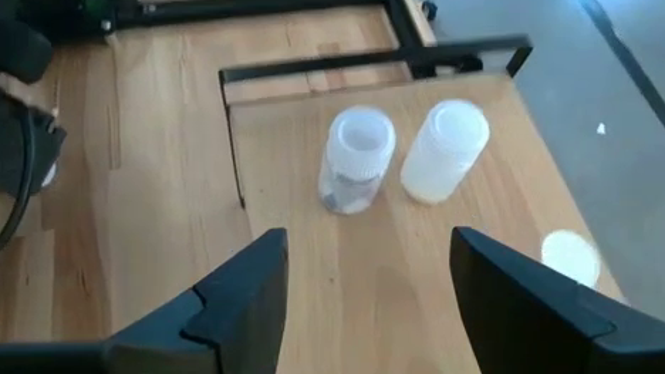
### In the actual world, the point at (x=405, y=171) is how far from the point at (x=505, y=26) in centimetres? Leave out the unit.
171.7

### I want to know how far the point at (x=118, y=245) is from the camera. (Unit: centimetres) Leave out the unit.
39.2

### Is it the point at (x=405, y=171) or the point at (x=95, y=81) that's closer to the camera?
point at (x=405, y=171)

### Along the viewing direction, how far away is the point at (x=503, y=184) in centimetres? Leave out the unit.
28.8

